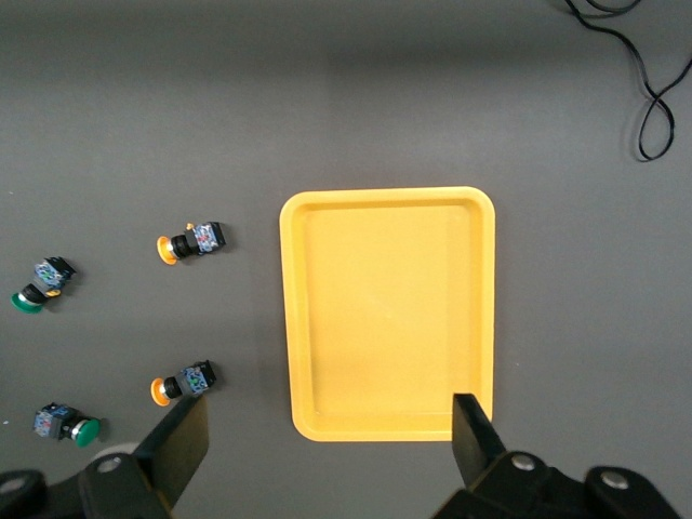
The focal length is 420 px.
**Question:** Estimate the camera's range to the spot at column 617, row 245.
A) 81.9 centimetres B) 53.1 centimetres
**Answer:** B)

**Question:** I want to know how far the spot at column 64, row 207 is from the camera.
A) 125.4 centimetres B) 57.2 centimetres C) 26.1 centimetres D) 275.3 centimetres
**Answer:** B)

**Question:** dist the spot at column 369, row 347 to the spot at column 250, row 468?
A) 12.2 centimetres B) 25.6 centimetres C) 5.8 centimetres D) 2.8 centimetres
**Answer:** B)

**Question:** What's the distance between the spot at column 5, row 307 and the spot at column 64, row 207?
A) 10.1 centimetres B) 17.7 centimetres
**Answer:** B)

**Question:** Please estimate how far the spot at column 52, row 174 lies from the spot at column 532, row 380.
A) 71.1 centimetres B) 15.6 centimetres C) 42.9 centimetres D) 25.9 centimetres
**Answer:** A)

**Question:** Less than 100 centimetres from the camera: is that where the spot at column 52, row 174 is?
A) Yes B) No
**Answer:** A)

